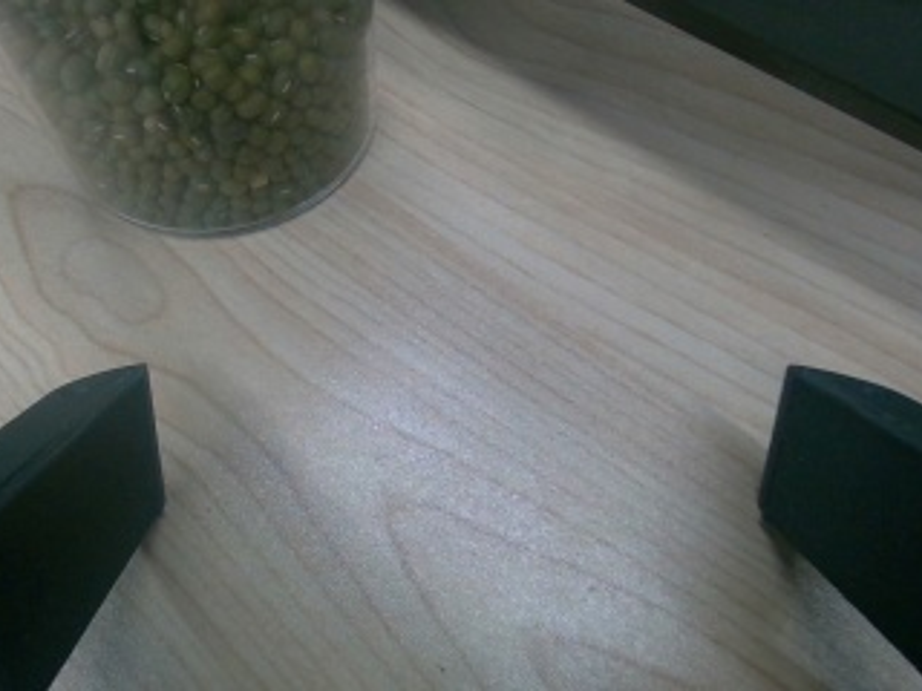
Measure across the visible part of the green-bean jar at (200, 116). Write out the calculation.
True size ≈ 5.2 cm
Edge pixels: (47, 116), (367, 116)
Size in pixels = 367 − 47 = 320 px
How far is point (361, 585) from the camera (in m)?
0.085
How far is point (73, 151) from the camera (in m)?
0.103
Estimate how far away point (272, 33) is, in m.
0.086
